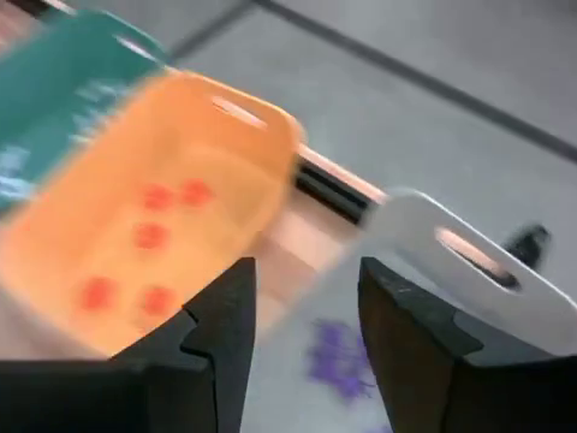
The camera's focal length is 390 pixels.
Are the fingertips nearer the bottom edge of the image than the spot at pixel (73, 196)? Yes.
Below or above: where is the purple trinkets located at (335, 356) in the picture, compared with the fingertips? Below.
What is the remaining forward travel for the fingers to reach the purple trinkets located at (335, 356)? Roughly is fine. 5 in.
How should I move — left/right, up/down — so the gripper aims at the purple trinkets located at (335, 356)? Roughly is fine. Right by 1 in / down by 5 in.
